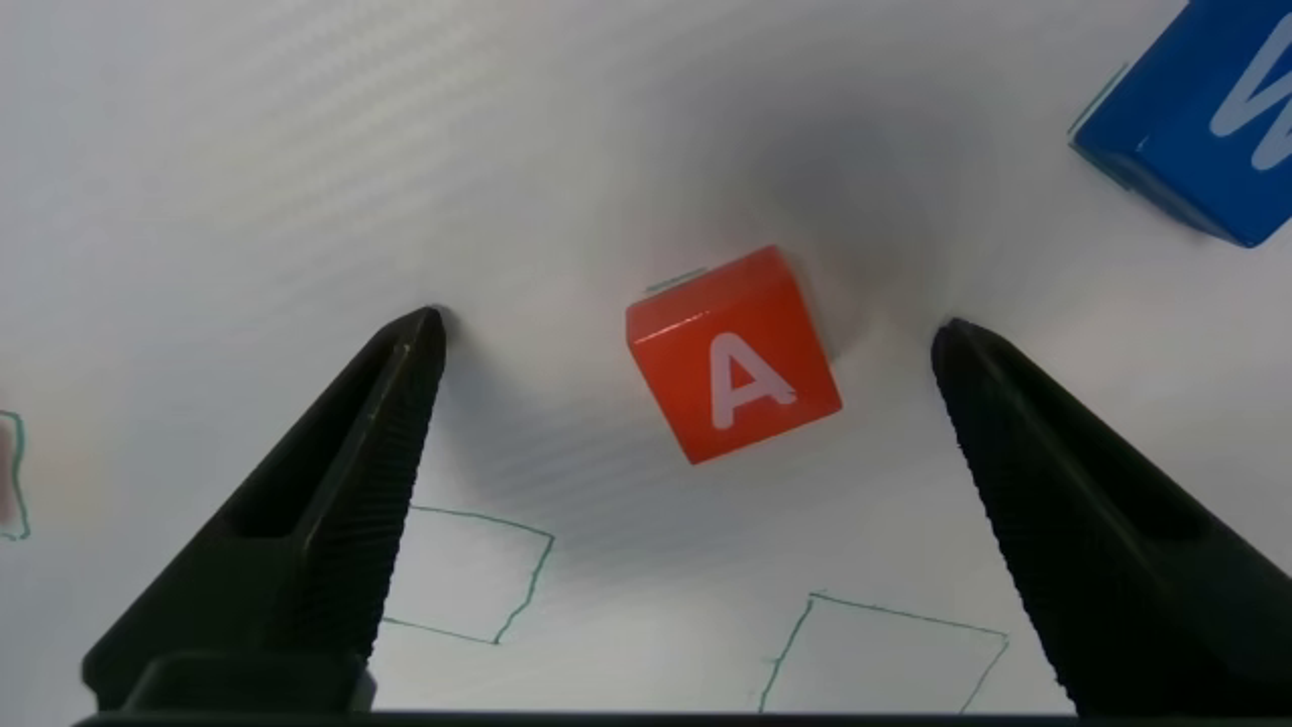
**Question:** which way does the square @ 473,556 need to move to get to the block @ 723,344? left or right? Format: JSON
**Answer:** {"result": "right"}

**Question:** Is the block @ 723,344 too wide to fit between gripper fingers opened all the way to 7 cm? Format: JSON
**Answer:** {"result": false}

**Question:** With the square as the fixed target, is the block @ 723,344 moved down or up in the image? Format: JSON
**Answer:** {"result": "down"}

